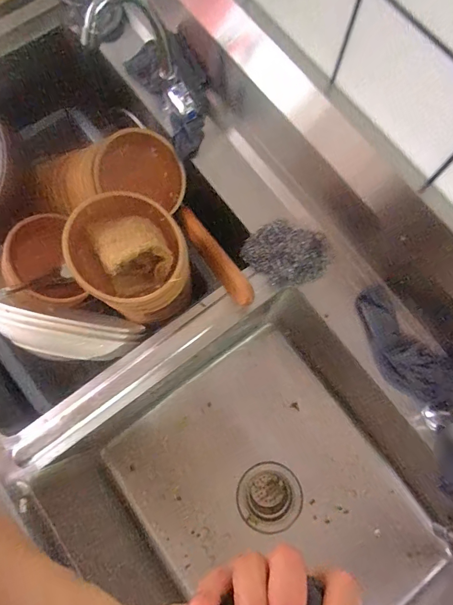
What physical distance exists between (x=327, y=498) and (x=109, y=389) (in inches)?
17.23

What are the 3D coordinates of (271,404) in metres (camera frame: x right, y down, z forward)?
(0.082, 0.187, 0.702)

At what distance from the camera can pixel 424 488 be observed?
60.6 cm

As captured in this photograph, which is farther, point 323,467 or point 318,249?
point 323,467

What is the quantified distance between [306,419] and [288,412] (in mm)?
35

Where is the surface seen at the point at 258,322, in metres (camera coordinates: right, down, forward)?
(0.058, 0.037, 0.690)

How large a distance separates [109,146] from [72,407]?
336mm

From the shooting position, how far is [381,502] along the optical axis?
25.40 inches

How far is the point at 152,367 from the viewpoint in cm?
46.8

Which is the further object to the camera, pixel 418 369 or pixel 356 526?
pixel 356 526

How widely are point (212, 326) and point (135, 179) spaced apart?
245 millimetres

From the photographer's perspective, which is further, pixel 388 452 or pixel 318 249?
pixel 388 452

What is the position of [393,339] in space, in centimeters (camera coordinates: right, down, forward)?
(20.3, 4.5, 46.4)

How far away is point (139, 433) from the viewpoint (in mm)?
677

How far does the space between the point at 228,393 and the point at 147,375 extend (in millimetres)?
267

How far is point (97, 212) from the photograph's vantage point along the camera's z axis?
0.420 meters

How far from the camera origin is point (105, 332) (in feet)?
1.515

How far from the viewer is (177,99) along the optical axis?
511 millimetres

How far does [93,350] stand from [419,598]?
622 mm

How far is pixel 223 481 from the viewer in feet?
2.212

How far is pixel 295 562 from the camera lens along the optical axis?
0.212 meters
